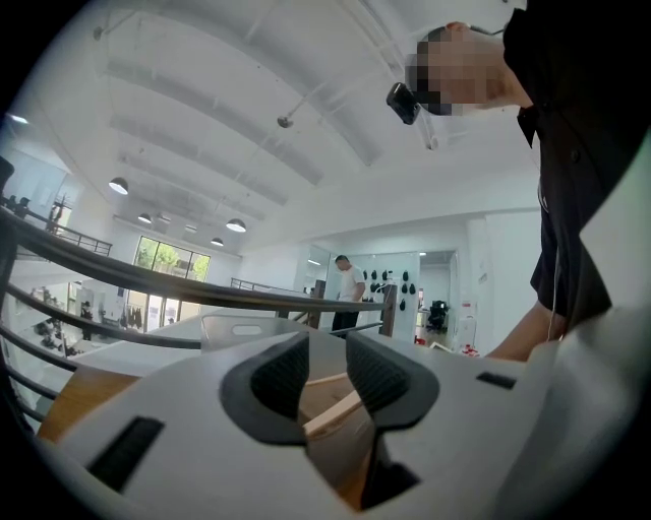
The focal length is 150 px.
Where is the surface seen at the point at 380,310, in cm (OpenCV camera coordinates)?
(63.1, 60.6, 165.8)

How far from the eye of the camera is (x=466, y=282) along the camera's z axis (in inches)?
100.55

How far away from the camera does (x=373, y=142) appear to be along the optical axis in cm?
227.8

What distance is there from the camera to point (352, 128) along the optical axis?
209.2 cm

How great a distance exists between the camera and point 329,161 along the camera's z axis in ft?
9.718

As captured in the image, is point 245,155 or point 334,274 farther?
point 334,274

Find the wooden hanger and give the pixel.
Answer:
(332, 411)

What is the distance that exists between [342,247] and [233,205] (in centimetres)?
391.0

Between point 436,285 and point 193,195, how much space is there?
30.027 ft

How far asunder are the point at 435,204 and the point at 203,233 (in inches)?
301.49

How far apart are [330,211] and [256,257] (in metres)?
3.601

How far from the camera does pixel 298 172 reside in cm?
318.7

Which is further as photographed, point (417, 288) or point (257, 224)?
point (257, 224)

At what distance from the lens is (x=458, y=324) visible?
80.93 inches

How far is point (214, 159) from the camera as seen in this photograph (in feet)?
9.619

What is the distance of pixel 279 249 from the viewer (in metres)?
4.484

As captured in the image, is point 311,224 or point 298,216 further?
point 298,216

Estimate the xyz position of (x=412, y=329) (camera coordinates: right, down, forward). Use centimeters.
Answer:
(201.9, 168.5, 311.5)
